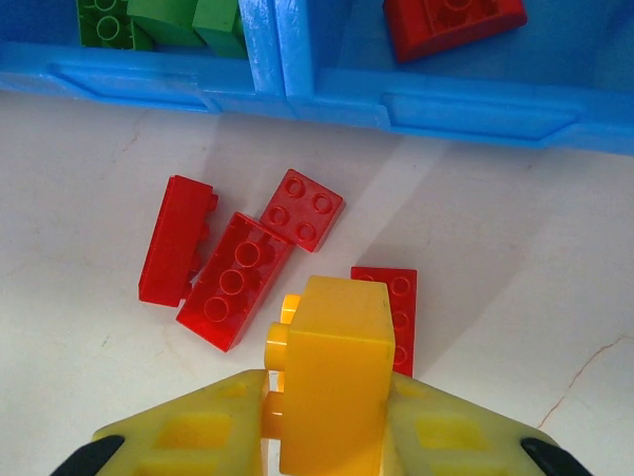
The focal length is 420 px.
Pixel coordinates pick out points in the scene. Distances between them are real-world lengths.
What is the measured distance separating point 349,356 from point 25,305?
0.255 meters

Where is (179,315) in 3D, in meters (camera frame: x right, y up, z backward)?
(-0.069, -0.039, -0.208)

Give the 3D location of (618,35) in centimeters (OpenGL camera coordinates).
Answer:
(13.7, 9.2, -18.8)

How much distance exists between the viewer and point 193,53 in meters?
0.233

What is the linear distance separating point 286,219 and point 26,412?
0.661ft

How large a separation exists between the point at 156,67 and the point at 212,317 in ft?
0.388

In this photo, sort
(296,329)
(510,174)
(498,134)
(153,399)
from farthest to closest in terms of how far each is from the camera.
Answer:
(153,399) → (510,174) → (498,134) → (296,329)

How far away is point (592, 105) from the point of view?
0.152 meters

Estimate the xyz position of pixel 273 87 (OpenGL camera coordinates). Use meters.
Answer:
(-0.017, 0.061, -0.168)

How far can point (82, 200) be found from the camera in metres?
0.245

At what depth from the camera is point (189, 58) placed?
0.581ft

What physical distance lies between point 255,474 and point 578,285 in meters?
0.192

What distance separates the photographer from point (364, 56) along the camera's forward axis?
21.8cm

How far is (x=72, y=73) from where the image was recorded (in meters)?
0.189

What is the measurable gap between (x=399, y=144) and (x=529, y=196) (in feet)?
0.230

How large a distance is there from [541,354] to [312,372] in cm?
17.4

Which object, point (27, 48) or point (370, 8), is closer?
point (27, 48)

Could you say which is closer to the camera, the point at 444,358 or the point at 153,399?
the point at 444,358

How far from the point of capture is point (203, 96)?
7.33 inches

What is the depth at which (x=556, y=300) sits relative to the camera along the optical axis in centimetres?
20.3

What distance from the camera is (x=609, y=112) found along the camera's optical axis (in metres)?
0.151

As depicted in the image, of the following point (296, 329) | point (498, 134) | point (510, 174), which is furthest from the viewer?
point (510, 174)

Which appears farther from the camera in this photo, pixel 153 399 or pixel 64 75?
pixel 153 399
